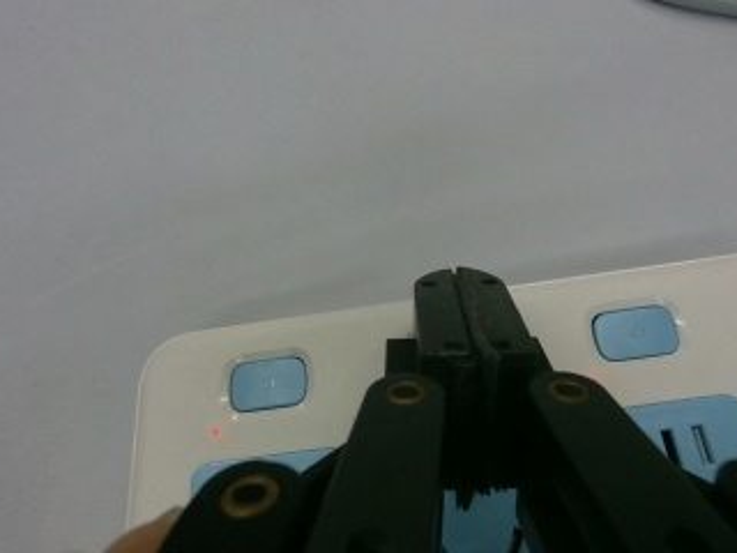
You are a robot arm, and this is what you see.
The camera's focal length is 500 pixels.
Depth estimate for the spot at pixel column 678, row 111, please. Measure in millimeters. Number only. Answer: 161
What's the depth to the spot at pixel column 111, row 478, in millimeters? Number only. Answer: 146
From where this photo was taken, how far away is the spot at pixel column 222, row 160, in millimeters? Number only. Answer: 185
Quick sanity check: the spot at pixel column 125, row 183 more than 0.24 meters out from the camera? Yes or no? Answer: No
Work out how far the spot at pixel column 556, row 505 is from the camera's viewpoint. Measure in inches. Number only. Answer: 2.5
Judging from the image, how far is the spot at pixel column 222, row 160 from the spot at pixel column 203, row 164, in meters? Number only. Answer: 0.007
